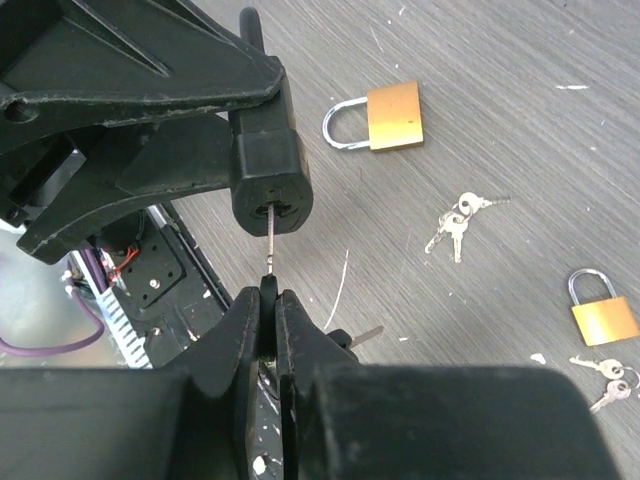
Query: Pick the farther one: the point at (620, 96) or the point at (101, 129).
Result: point at (620, 96)
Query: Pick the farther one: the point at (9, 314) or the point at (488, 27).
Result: point at (9, 314)
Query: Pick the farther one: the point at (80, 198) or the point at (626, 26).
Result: point at (626, 26)
